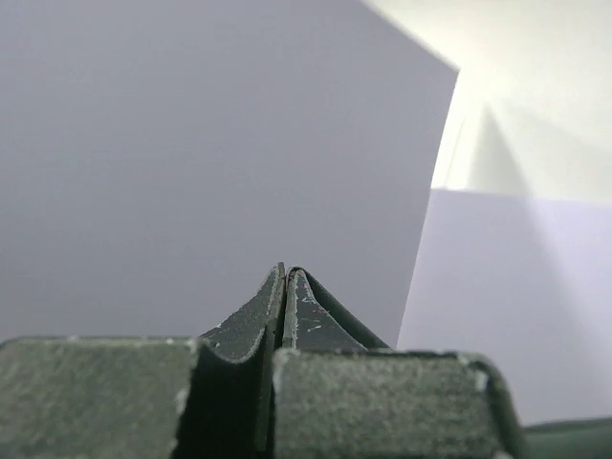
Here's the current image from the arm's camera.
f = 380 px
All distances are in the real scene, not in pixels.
Can you measure point (435, 211) to point (592, 250)? A rough figure will do.
39 centimetres

Is the distance from the camera to point (426, 175) greater than the distance to point (337, 136)?
Yes

Checking: how far is point (592, 250) from my camera right now? A rough figure will do.
72 centimetres

At what distance from the camera does point (605, 124) appear? A rough figure will do.
86 centimetres

From this vantage point, how far off is point (435, 211)? A rough figure will do.
104 centimetres

distance camera point (537, 131)
A rough figure will do.
98 centimetres

